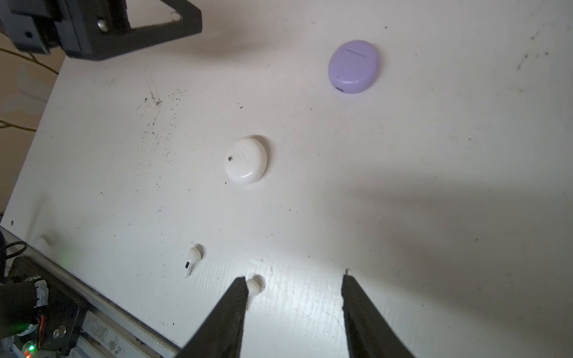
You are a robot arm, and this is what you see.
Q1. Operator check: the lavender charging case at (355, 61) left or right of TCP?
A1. right

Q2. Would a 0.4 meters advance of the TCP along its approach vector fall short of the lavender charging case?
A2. no

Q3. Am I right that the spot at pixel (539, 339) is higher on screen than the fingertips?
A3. no

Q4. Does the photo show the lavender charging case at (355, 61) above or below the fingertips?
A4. above

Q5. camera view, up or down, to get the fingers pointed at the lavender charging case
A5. up

